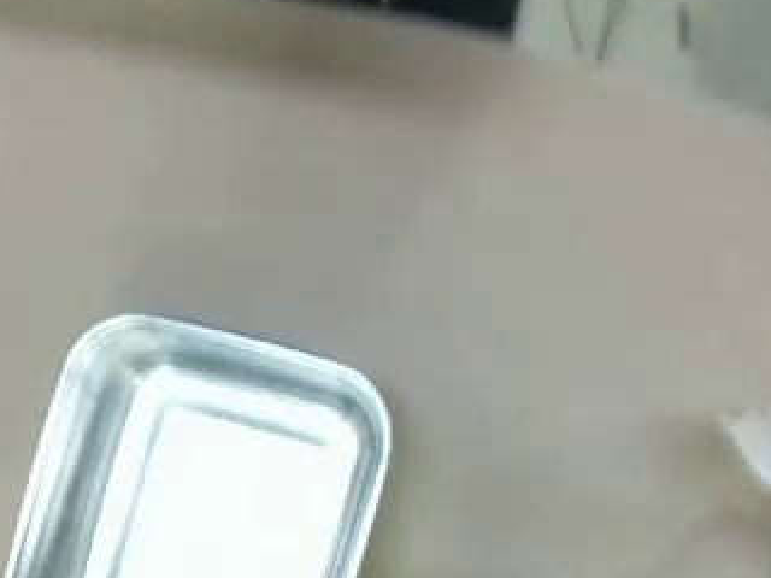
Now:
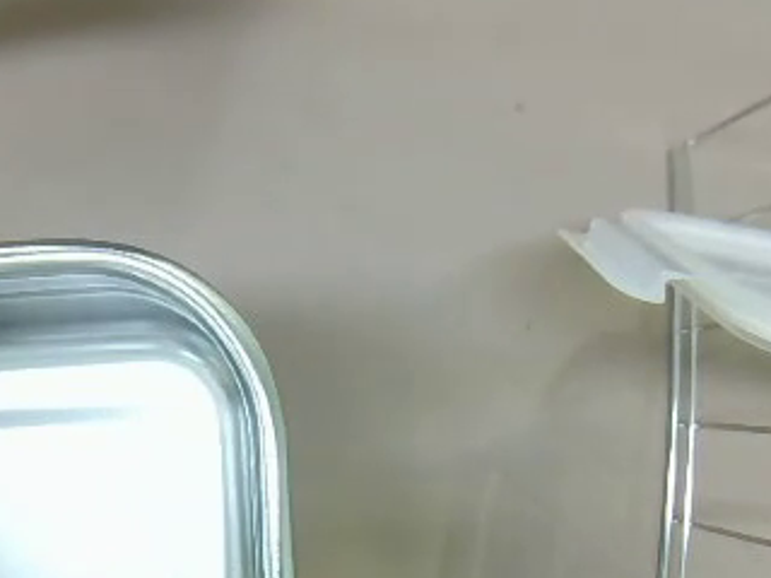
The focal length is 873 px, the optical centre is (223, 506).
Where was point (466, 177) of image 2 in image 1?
[645, 347]
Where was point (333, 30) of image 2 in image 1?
[561, 190]
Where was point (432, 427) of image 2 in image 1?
[567, 557]
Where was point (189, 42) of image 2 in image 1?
[436, 170]
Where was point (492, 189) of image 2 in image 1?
[665, 362]
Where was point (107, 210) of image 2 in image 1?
[335, 301]
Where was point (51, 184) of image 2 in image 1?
[291, 265]
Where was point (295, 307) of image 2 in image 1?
[476, 425]
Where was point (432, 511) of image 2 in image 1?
out of view
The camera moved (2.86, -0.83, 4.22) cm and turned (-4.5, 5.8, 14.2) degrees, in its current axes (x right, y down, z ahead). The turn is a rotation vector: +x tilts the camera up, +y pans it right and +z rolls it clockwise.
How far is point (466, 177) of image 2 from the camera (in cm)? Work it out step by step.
Same point in image 1: (645, 347)
Lens distortion: too large to triangulate
Depth ≈ 30.3 cm
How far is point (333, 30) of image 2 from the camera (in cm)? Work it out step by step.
Same point in image 1: (561, 190)
Lens distortion: too large to triangulate
Depth ≈ 30.0 cm
